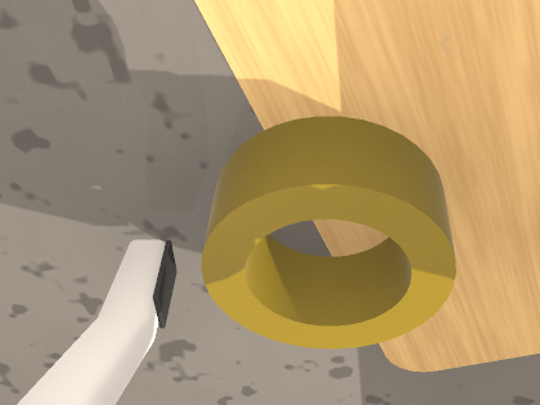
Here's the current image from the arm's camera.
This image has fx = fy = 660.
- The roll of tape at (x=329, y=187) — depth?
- 111 mm, roughly.
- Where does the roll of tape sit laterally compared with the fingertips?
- From here, 7 mm to the left.
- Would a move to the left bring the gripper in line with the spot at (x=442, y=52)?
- no
